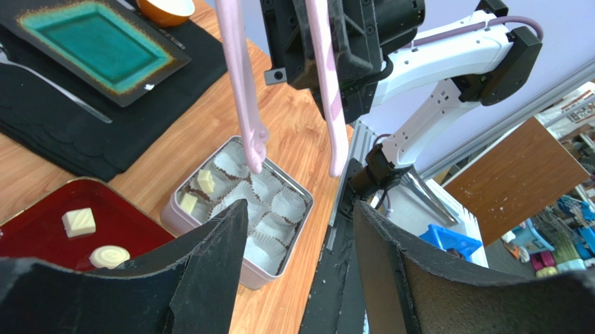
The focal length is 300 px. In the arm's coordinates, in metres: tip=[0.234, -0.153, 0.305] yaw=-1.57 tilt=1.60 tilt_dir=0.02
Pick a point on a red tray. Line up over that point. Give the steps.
Red tray: pixel (34, 238)
Where the gripper would land: below the picture
Error right in the picture ≈ -0.148 m
Error up in the picture ≈ 0.069 m
Picture right, in the arm's axes = (cos(yaw), sin(yaw)) = (cos(-1.57), sin(-1.57)) = (0.001, -1.000)
Picture up, in the arm's axes = (-sin(yaw), cos(yaw)) = (1.000, 0.001)
Move = error right × picture right + error up × picture up = -0.148 × (0.001, -1.000) + 0.069 × (1.000, 0.001) = (0.069, 0.148) m
Target = tip + move = (0.234, -0.153) + (0.069, 0.148) = (0.303, -0.005) m
Length of the move = √(0.069² + 0.148²) = 0.163 m
Lined up before moving (within 0.02 m)? 0.163 ≥ 0.02, so no
